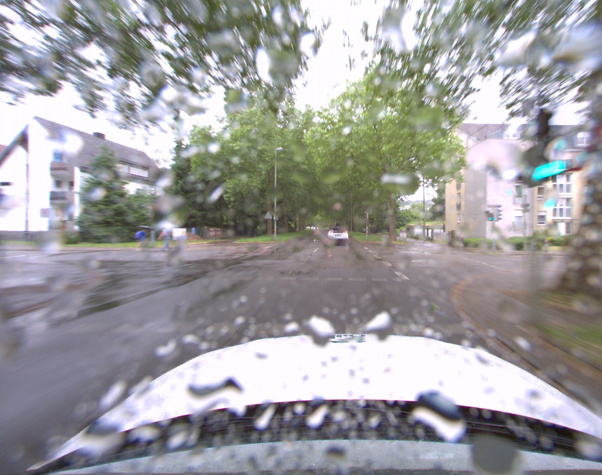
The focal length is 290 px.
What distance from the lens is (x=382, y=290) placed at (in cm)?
682

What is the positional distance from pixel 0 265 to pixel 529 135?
59.6 feet

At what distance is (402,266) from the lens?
11.0 m

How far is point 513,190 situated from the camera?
159 inches

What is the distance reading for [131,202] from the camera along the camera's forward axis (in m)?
31.3

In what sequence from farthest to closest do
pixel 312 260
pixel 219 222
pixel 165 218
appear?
pixel 219 222
pixel 165 218
pixel 312 260

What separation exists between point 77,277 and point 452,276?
39.1 feet

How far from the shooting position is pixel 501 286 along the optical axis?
6.93m

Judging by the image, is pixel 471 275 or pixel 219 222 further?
pixel 219 222

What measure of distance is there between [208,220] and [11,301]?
37197 mm

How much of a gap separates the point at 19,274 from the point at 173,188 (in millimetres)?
27891

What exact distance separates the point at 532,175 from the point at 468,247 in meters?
20.9

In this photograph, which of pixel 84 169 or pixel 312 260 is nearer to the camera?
pixel 312 260

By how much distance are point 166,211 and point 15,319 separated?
32.9 m

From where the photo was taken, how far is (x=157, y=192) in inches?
1599

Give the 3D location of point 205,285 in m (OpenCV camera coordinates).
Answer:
(-2.51, 1.27, 8.23)

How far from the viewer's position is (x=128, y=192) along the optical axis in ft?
104

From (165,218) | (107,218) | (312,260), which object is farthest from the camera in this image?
(165,218)

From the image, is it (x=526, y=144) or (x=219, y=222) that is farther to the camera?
(x=219, y=222)

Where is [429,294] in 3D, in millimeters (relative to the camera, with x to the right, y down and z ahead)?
(2987, 1302, 6302)

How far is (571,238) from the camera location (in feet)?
75.0

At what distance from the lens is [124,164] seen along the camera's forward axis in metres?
36.2

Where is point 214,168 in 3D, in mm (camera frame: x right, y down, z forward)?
(-10976, -9044, 39175)
